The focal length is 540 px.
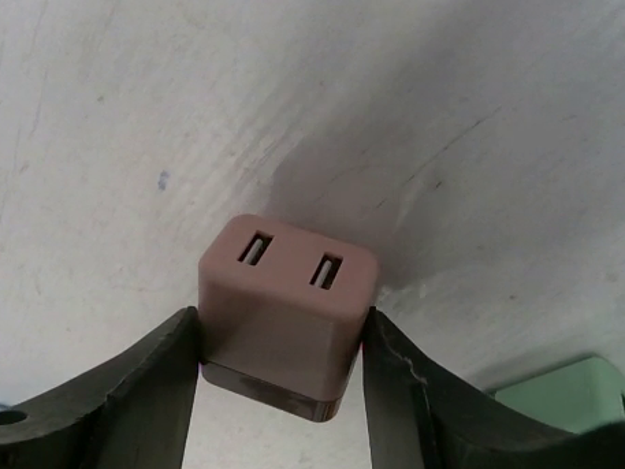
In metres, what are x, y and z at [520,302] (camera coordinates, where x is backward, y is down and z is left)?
(-0.142, 0.018, -0.055)

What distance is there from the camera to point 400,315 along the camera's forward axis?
157mm

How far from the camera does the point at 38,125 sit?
15.8 centimetres

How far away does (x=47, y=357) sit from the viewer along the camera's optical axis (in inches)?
9.14

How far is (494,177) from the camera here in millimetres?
125

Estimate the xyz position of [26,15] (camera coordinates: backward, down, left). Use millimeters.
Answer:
(-139, -56, 74)

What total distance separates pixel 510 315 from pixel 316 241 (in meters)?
0.058

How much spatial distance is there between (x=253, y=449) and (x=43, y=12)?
176 mm

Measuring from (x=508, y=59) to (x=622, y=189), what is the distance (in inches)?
1.52

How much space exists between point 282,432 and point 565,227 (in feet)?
0.447

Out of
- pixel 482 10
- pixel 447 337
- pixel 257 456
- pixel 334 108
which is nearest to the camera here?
pixel 482 10

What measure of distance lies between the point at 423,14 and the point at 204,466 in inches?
8.56

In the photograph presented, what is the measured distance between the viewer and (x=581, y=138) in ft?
0.377

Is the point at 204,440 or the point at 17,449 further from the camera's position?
the point at 204,440

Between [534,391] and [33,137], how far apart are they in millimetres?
164

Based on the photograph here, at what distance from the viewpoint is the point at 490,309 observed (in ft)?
0.479

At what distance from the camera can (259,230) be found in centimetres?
13.3

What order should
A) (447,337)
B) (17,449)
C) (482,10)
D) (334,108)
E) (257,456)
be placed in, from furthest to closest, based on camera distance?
(257,456)
(447,337)
(334,108)
(482,10)
(17,449)

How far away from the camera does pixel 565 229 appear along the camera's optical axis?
127 millimetres

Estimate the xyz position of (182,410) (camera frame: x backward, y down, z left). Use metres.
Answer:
(-0.120, 0.040, 0.030)

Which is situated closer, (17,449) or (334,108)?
(17,449)

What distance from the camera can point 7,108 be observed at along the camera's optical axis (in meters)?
0.159

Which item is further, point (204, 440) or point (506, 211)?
point (204, 440)
